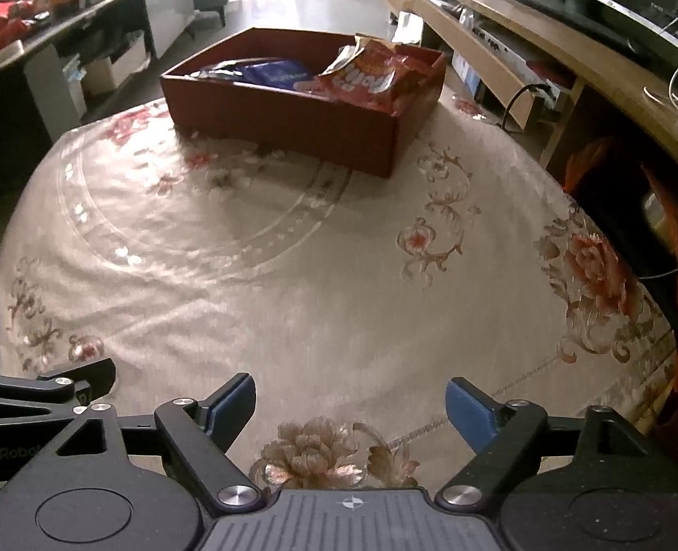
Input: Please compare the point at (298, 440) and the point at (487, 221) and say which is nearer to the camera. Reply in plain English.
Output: It's the point at (298, 440).
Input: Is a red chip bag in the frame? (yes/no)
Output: Yes
